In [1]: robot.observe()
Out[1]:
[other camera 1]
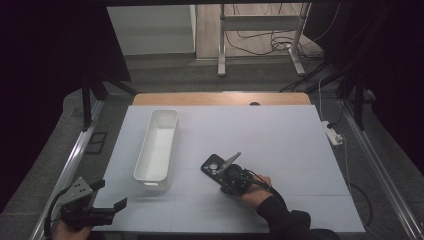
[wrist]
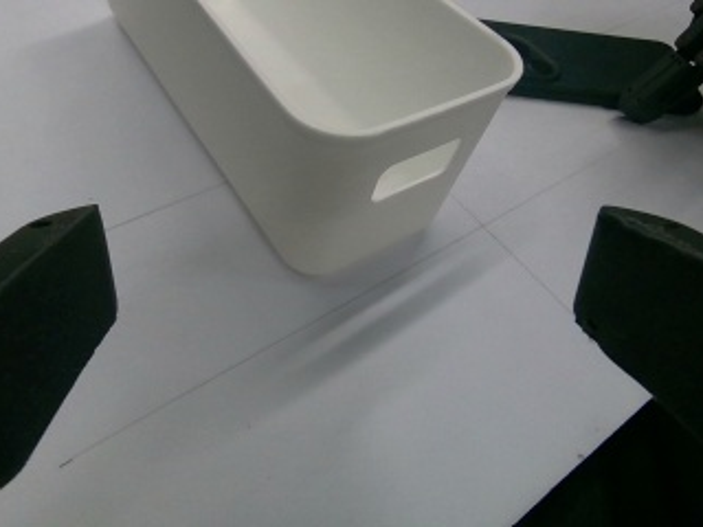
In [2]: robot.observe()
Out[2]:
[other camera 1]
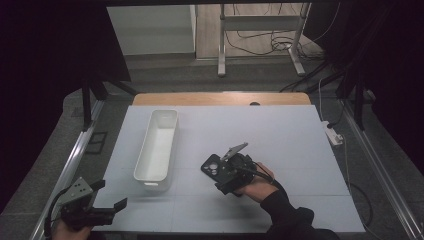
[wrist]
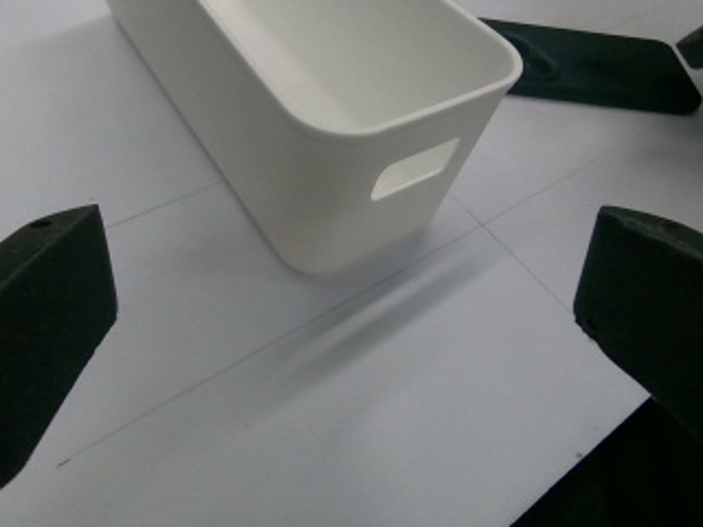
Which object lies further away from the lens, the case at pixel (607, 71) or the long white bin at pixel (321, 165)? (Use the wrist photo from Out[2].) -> I'd go with the case.
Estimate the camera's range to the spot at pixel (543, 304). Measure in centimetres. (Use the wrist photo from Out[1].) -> It's roughly 23.8 cm from the lens.
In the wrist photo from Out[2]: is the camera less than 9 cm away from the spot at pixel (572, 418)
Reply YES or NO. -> NO
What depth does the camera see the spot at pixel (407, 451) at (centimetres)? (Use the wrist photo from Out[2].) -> It's 18.7 cm away.
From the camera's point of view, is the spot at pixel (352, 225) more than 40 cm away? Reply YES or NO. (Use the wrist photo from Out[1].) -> NO
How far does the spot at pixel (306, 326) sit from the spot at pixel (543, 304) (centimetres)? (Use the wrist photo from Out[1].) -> 11.6 cm
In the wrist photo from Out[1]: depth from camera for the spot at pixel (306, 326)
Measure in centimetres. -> That's 21.0 cm.
